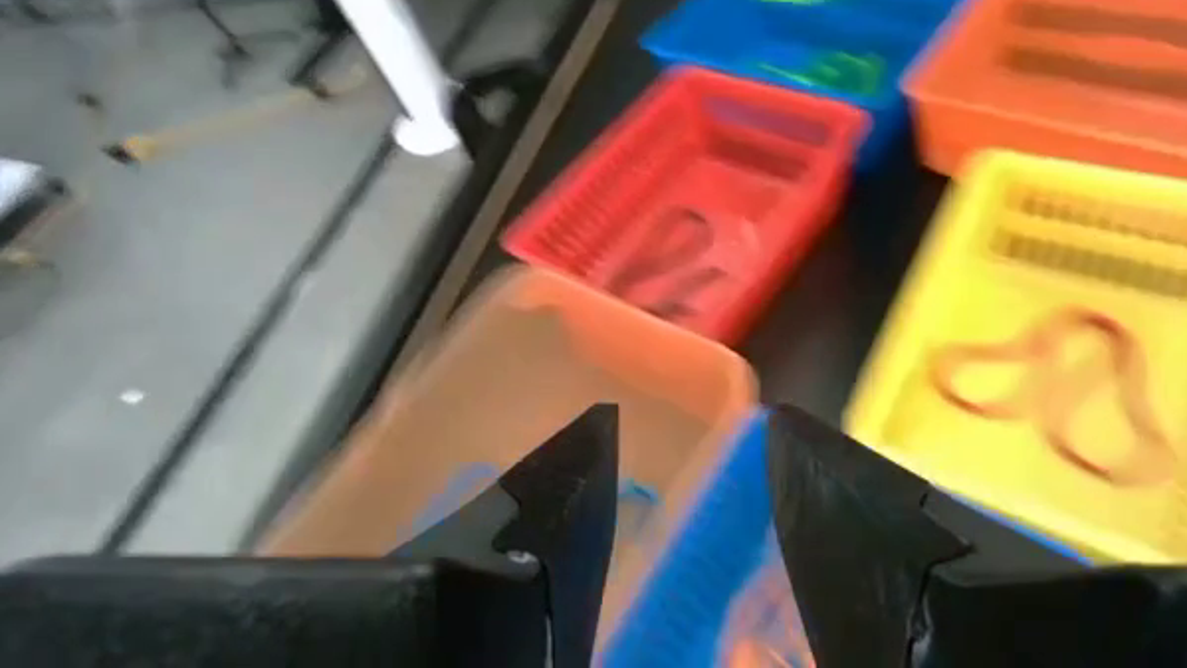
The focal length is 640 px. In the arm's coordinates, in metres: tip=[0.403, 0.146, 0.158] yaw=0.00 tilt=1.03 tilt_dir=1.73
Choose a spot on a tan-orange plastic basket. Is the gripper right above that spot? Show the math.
Tan-orange plastic basket: at (520, 401)
Where the gripper would land: (779, 630)
Offset right in the image ≈ -0.111 m
Offset up in the image ≈ 0.109 m
Image right, in the arm's axes = (cos(yaw), sin(yaw)) = (cos(0.00), sin(0.00)) = (1.000, 0.000)
Image up, in the arm's axes = (-sin(yaw), cos(yaw)) = (0.000, 1.000)
Move = offset right * image right + offset up * image up = -0.111 * (1.000, 0.000) + 0.109 * (0.000, 1.000) = (-0.111, 0.109) m
Goal = tip + move = (0.403, 0.146) + (-0.111, 0.109) = (0.292, 0.255) m
Distance to move = sqrt((-0.111)^2 + 0.109^2) = 0.156 m
Lined up (within 0.02 m)? 0.156 >= 0.02, so no
